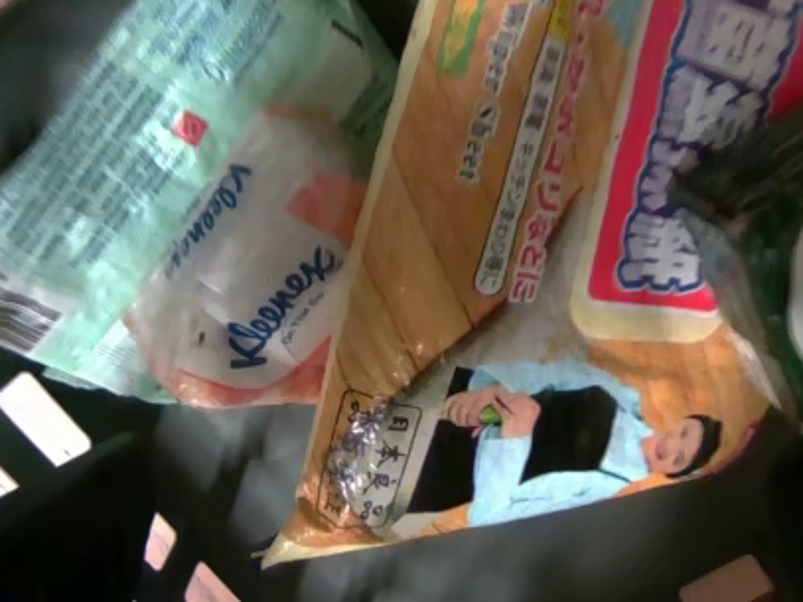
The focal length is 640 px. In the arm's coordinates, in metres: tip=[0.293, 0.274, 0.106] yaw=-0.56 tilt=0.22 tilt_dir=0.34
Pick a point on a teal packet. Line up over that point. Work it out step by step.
Teal packet: pixel (243, 46)
Spot straight below the gripper: (433, 399)
Error right in the image ≈ -0.032 m
Error up in the image ≈ 0.061 m
Image right, in the arm's axes = (cos(yaw), sin(yaw)) = (cos(-0.56), sin(-0.56)) = (0.847, -0.531)
Image up, in the arm's axes = (-sin(yaw), cos(yaw)) = (0.531, 0.847)
Move = error right × image right + error up × image up = -0.032 × (0.847, -0.531) + 0.061 × (0.531, 0.847) = (0.005, 0.069) m
New position = tip + move = (0.293, 0.274) + (0.005, 0.069) = (0.298, 0.343) m
Distance to move = √(0.005² + 0.069²) = 0.069 m
Lined up before moving (within 0.02 m)? 0.069 ≥ 0.02, so no
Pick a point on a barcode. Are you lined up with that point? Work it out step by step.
Barcode: pixel (6, 318)
Spot straight below the gripper: (433, 399)
Error right in the image ≈ -0.084 m
Error up in the image ≈ 0.009 m
Image right, in the arm's axes = (cos(yaw), sin(yaw)) = (cos(-0.56), sin(-0.56)) = (0.847, -0.531)
Image up, in the arm's axes = (-sin(yaw), cos(yaw)) = (0.531, 0.847)
Move = error right × image right + error up × image up = -0.084 × (0.847, -0.531) + 0.009 × (0.531, 0.847) = (-0.066, 0.052) m
New position = tip + move = (0.293, 0.274) + (-0.066, 0.052) = (0.227, 0.326) m
Distance to move = √((-0.066)² + 0.052²) = 0.084 m
Lined up (within 0.02 m)? 0.084 ≥ 0.02, so no
